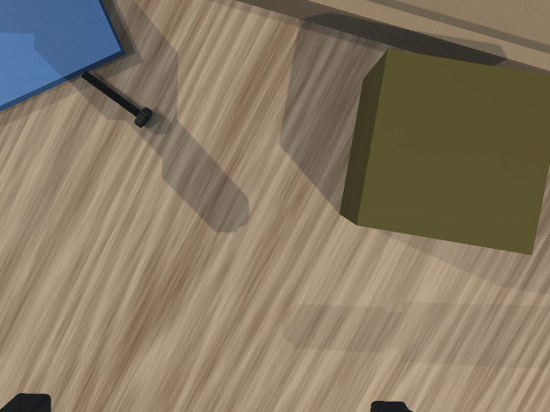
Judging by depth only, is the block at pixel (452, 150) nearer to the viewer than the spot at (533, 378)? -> Yes
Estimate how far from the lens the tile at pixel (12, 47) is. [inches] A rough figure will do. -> Roughly 8 in.
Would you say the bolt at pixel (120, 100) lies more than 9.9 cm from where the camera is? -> Yes
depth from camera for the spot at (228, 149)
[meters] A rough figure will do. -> Approximately 0.20 m.
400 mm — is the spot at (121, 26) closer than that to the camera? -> Yes
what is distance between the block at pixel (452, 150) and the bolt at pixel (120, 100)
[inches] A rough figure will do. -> Straight line: 4 in.
